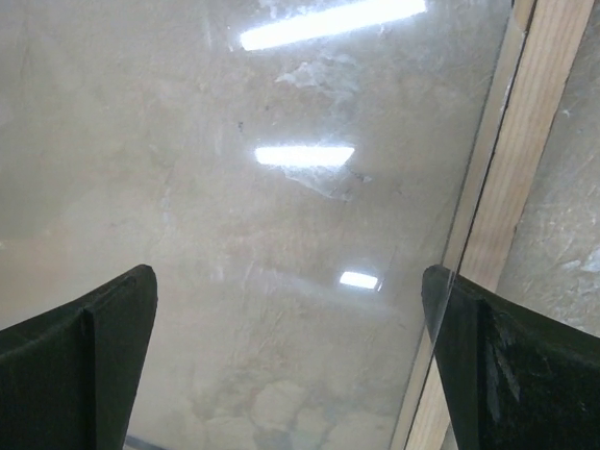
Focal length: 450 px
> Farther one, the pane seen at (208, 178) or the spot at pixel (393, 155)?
The pane seen at (208, 178)
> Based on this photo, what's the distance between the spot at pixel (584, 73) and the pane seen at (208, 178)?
Approximately 151 mm
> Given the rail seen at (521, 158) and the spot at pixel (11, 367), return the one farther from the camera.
The rail seen at (521, 158)
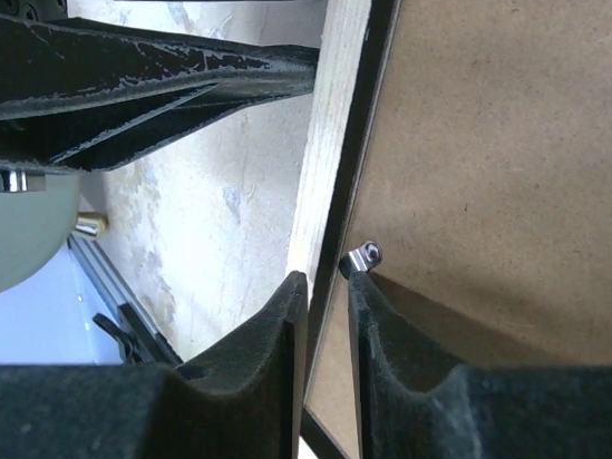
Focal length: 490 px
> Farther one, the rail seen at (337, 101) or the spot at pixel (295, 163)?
The spot at pixel (295, 163)
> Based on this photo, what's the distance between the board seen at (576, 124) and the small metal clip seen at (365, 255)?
Approximately 70 mm
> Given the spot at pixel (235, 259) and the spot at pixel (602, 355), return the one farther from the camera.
The spot at pixel (235, 259)
